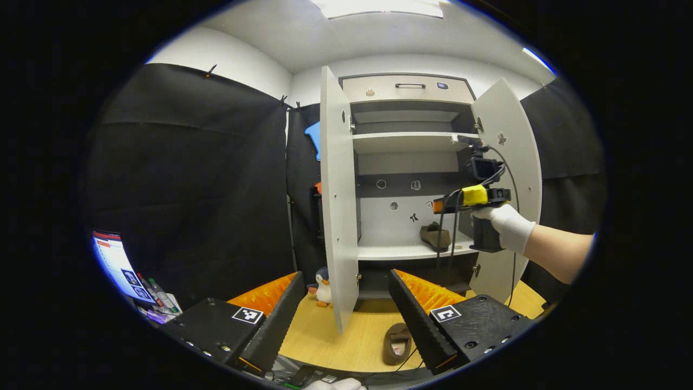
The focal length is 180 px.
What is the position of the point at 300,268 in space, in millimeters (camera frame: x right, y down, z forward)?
(-299, 523, 1014)

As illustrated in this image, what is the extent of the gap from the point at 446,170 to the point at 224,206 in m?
0.91

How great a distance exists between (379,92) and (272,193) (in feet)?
2.80

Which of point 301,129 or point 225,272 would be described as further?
point 301,129

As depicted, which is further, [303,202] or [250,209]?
[303,202]

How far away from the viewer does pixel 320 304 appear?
390mm

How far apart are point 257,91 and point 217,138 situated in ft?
1.44

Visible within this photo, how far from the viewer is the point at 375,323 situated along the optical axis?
0.31 meters

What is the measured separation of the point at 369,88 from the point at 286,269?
1183 mm

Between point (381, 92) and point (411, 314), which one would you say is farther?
point (381, 92)

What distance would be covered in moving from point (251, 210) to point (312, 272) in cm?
57.8

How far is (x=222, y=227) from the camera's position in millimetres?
657

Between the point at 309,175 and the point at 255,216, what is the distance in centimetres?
40.6

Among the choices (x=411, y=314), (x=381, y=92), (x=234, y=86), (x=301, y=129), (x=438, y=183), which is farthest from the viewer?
(x=301, y=129)

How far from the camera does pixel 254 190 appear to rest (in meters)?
0.84

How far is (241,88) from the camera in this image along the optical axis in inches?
25.37

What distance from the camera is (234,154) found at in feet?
2.33

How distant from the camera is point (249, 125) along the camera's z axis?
76.7cm

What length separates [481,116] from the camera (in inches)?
9.94

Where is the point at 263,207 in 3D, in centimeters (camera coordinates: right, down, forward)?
(-46.7, 6.2, 89.8)

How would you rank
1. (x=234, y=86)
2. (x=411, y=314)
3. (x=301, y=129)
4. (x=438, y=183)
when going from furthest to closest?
1. (x=301, y=129)
2. (x=234, y=86)
3. (x=438, y=183)
4. (x=411, y=314)

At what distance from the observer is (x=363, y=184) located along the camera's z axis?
488 millimetres

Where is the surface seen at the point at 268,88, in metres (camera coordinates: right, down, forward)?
(-0.612, -0.973, 1.002)
